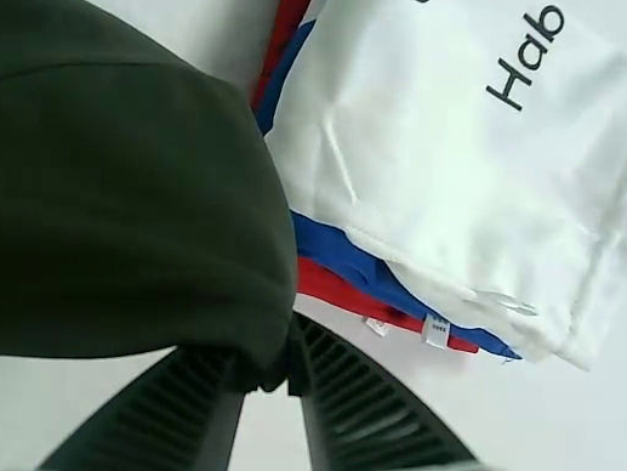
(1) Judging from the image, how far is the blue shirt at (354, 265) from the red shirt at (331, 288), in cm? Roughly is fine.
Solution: Estimated: 2 centimetres.
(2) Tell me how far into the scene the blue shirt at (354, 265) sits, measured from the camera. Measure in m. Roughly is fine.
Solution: 0.21 metres from the camera.
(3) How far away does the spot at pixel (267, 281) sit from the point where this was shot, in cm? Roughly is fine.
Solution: Its depth is about 13 centimetres.
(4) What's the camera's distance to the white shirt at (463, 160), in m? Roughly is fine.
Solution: The camera is 0.21 metres from the white shirt at (463, 160).
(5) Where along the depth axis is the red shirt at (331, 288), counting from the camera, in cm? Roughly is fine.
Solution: Roughly 23 centimetres from the viewpoint.
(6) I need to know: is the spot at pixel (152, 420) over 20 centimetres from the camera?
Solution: no
